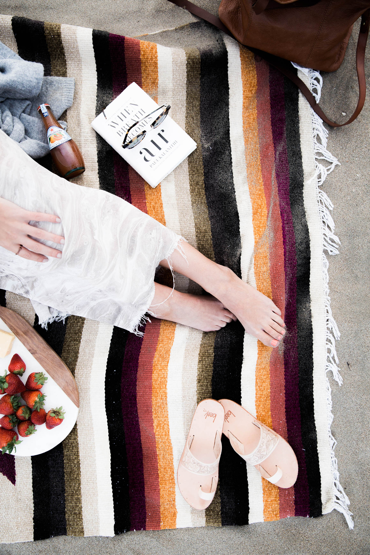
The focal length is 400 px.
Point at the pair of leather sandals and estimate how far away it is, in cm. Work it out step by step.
Position in the image: (241, 441)
Edge pixels: (181, 457), (288, 444)
Apparent size = sqrt((288 - 181)^2 + (457 - 444)^2) = 108 px
True size ≈ 23.9 cm
Distance = focal length * true size / apparent size = 400 * 23.9 / 108 = 88.5 cm
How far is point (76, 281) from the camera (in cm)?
77.1
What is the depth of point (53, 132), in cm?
83.5
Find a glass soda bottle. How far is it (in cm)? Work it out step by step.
Position in the image: (61, 145)
Edge pixels: (41, 104), (76, 175)
Apparent size = sqrt((76 - 41)^2 + (175 - 104)^2) = 79 px
True size ≈ 16.8 cm
Distance = focal length * true size / apparent size = 400 * 16.8 / 79 = 85.1 cm
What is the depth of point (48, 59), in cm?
89.5
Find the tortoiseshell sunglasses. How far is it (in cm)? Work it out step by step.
Position in the image: (143, 132)
Edge pixels: (122, 147), (169, 105)
Apparent size = sqrt((169 - 122)^2 + (147 - 105)^2) = 63 px
True size ≈ 13.8 cm
Distance = focal length * true size / apparent size = 400 * 13.8 / 63 = 87.6 cm
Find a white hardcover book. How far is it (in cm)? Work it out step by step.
Position in the image: (155, 139)
Edge pixels: (110, 102), (176, 166)
Apparent size = sqrt((176 - 110)^2 + (166 - 102)^2) = 92 px
True size ≈ 20.5 cm
Distance = focal length * true size / apparent size = 400 * 20.5 / 92 = 89.1 cm
